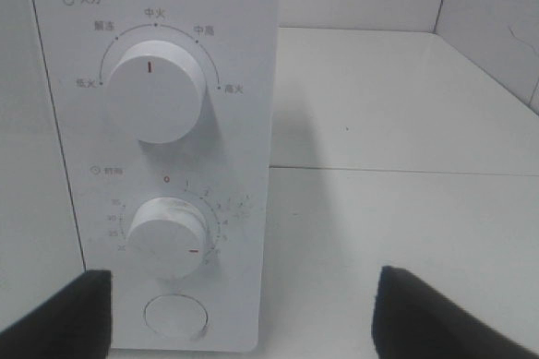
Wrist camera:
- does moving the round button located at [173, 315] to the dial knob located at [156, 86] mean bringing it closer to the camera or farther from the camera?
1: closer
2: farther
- 1
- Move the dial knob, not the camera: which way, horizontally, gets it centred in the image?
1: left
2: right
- 2
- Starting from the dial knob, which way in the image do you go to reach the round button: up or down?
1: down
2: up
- 1
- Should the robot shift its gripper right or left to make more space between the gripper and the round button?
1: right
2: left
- 1
